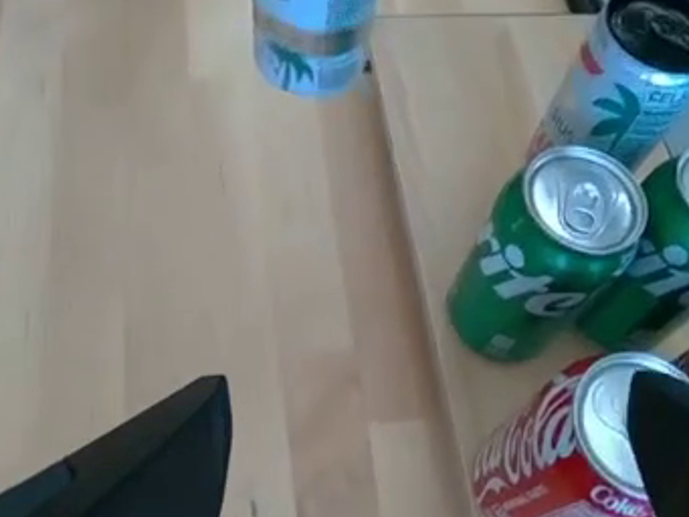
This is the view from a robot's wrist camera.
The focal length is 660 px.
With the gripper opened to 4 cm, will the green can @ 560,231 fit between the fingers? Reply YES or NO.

NO

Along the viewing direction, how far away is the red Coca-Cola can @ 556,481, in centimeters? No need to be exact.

25 cm

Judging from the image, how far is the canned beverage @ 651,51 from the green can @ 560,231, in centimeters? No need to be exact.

9 cm

